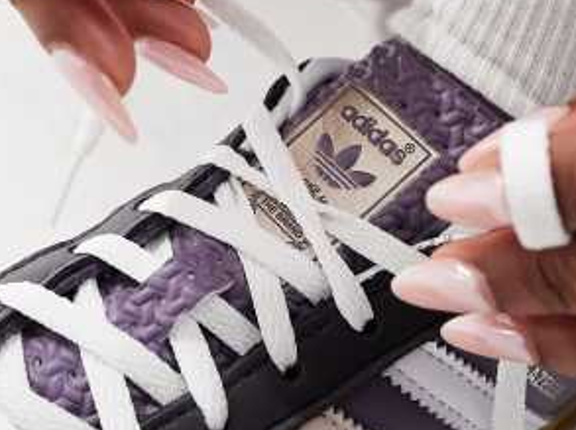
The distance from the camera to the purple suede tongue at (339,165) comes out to 53.7 cm.
